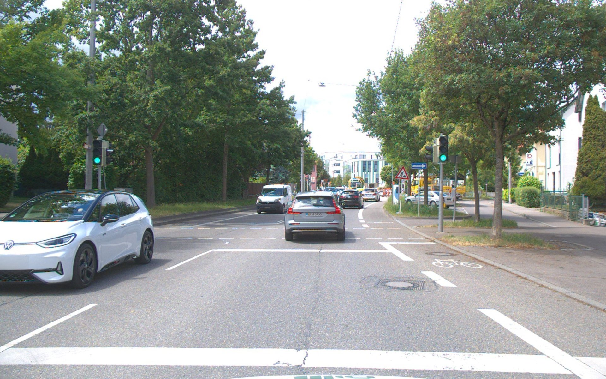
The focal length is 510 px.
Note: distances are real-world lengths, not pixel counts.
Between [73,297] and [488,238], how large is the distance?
11385mm

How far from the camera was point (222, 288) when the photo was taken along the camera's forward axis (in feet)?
26.5

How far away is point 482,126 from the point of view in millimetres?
16620

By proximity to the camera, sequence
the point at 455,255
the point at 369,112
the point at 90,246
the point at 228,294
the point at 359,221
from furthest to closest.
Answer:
the point at 369,112, the point at 359,221, the point at 455,255, the point at 90,246, the point at 228,294

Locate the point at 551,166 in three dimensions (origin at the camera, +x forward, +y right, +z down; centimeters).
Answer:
(5189, 2478, -189)

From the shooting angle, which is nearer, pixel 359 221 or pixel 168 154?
pixel 359 221

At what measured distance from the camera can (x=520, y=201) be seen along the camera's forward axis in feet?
168

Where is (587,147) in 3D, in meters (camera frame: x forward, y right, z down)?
(30.22, 16.61, -2.20)

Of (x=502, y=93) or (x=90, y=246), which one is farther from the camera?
(x=502, y=93)

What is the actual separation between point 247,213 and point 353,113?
9133 mm

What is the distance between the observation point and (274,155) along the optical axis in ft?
158

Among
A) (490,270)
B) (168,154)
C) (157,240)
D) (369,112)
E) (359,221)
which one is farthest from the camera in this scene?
(168,154)

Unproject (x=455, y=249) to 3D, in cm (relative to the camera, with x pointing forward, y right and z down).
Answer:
(1345, 389, 157)

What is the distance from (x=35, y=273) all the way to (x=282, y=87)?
32.7 meters

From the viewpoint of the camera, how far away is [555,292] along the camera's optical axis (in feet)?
25.8

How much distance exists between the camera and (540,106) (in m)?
14.0

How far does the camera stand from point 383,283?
860 cm

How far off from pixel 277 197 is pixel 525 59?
22.5 metres

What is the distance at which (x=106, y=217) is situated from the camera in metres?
9.28

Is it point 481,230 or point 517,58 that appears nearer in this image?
point 517,58

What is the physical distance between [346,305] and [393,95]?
24.8 m

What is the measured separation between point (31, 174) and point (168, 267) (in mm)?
35565

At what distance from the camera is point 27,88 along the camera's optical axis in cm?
1342
